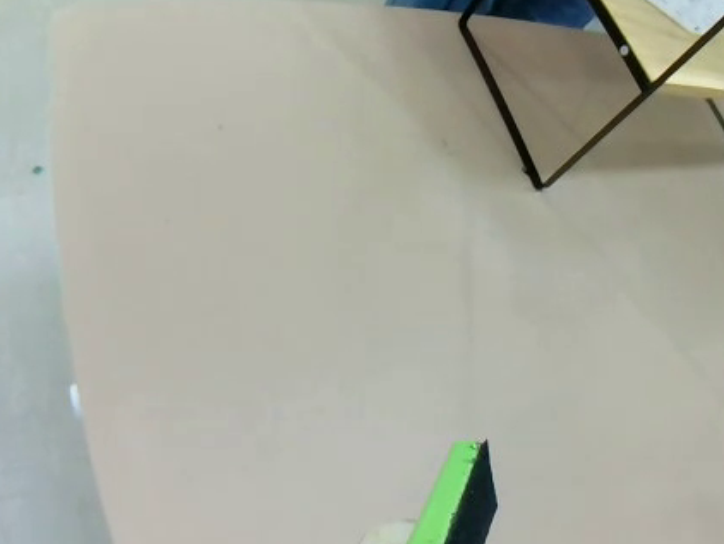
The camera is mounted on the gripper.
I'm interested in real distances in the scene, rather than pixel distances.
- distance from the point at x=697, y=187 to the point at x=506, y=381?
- 0.411 m
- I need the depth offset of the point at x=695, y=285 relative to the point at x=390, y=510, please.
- 0.236 m
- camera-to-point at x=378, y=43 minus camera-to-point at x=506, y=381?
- 0.095 m
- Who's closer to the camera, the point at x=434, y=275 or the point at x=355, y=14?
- The point at x=434, y=275
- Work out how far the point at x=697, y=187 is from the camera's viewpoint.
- 0.687 m
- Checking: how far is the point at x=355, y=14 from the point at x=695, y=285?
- 0.464 m
